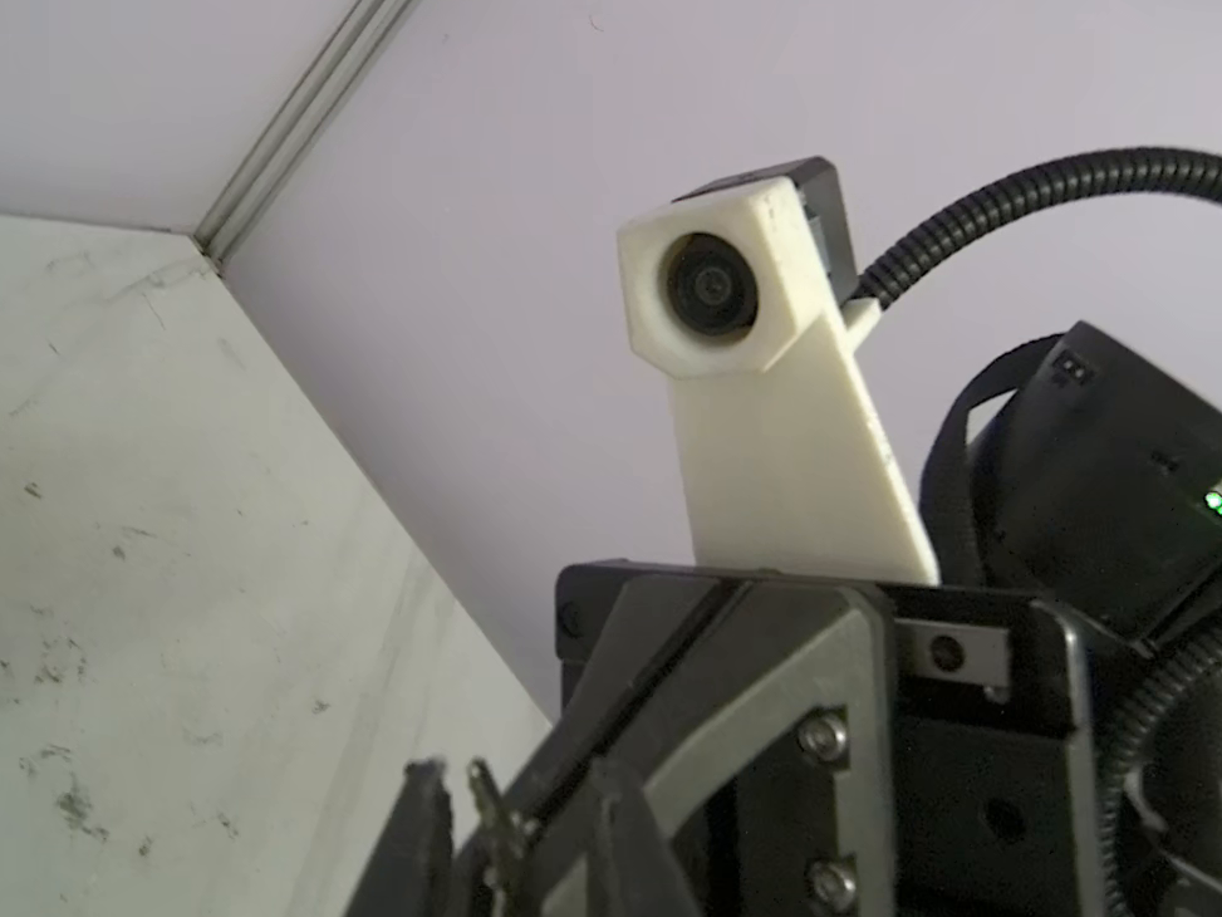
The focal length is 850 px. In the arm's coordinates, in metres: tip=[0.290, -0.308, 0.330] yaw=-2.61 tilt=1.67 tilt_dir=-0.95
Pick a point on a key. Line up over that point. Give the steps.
Key: pixel (504, 847)
Spot straight below the gripper: below the picture
Offset right in the picture ≈ 0.006 m
Offset up in the picture ≈ 0.008 m
Picture right, in the arm's axes = (cos(yaw), sin(yaw)) = (cos(-2.61), sin(-2.61)) = (-0.862, -0.507)
Picture up, in the arm's axes = (-sin(yaw), cos(yaw)) = (0.507, -0.862)
Move = offset right · picture right + offset up · picture up = 0.006 · (-0.862, -0.507) + 0.008 · (0.507, -0.862) = (-0.001, -0.010) m
Target = tip + move = (0.290, -0.308) + (-0.001, -0.010) = (0.289, -0.318) m
Length of the move = √((-0.001)² + (-0.010)²) = 0.010 m
Lined up already (within 0.02 m)? 0.010 < 0.02, so yes
